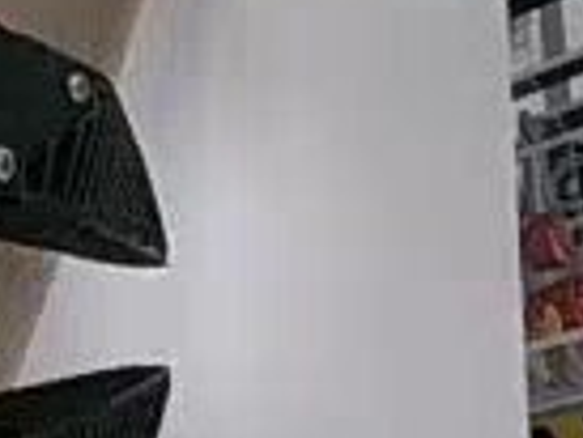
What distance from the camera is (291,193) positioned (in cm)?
44.7

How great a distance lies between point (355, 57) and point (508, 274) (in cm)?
18.5

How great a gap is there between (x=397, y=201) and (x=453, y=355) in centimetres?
9.3

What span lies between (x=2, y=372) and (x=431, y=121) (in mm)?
407

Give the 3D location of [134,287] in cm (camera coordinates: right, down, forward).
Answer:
(-5.4, 2.5, 34.4)

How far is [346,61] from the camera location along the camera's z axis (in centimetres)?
53.5

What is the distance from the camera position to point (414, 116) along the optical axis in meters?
0.585

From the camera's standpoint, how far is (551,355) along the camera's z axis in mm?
1797

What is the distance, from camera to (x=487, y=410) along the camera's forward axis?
52.6 cm

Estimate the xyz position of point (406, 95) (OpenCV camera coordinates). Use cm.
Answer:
(7.3, -7.7, 58.3)

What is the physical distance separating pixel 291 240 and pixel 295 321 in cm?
4.1

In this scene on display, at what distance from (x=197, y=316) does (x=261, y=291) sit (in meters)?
0.043

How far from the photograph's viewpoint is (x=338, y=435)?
0.407 metres

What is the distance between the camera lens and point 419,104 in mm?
594

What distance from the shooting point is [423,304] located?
1.679ft

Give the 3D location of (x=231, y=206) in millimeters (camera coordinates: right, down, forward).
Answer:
(-23, -5, 406)

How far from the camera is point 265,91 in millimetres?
460

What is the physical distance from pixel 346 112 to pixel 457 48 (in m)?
0.201
